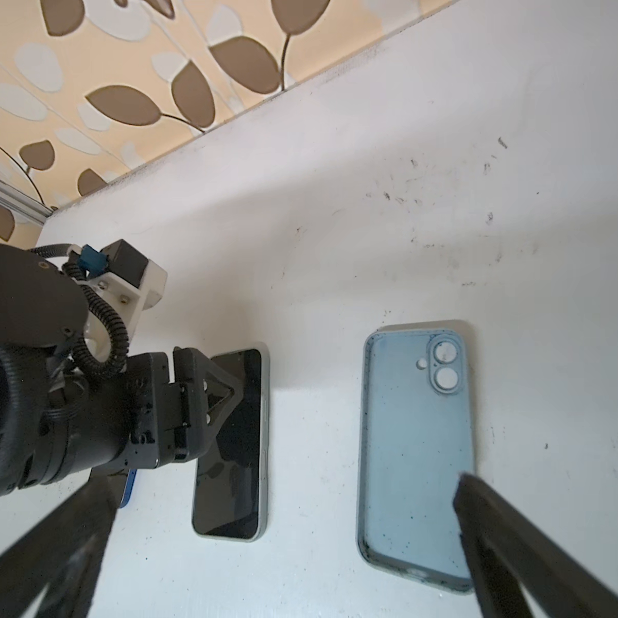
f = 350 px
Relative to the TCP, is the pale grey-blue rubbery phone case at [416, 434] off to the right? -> Yes.
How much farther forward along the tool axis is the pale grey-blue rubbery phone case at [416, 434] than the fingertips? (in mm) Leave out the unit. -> 116
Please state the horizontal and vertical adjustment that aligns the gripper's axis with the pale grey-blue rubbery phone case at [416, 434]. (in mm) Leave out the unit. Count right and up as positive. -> 94, -96
